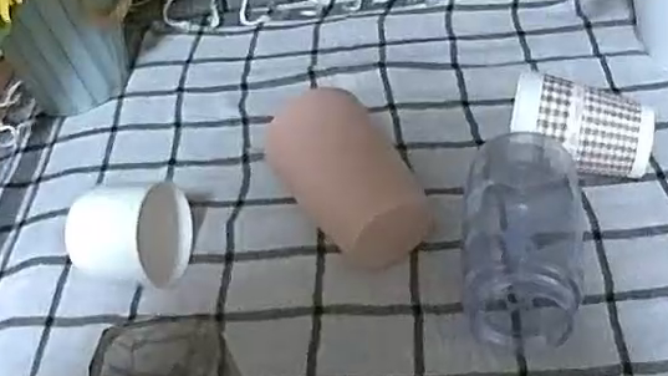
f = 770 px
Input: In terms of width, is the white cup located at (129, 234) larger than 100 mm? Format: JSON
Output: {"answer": false}
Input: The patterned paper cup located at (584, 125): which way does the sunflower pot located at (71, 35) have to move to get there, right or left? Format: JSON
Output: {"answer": "right"}
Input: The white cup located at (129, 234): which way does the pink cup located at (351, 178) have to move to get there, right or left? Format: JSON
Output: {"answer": "left"}
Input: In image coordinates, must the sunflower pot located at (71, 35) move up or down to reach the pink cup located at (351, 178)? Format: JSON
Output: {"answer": "down"}
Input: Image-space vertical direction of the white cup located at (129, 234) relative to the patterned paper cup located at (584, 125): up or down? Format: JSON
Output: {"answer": "down"}
